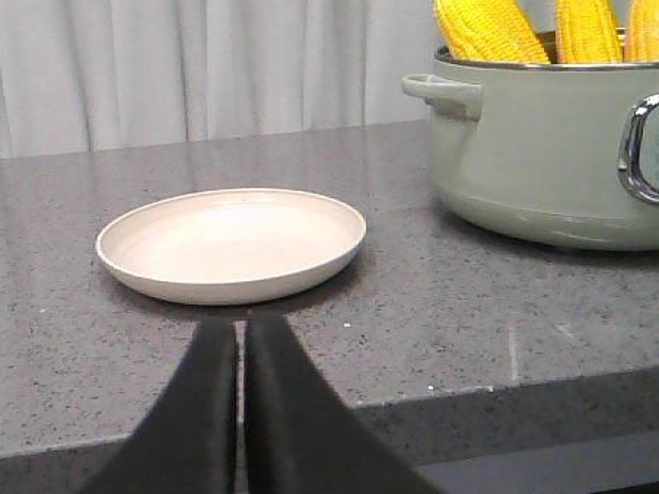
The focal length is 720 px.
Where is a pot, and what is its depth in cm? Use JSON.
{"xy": [562, 155], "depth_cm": 47.1}
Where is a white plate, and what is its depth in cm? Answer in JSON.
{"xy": [234, 245], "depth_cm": 55.2}
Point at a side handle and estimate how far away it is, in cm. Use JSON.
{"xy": [454, 99], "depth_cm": 50.6}
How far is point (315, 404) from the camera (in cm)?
8.7
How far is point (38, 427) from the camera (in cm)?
35.7
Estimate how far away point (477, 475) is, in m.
0.381
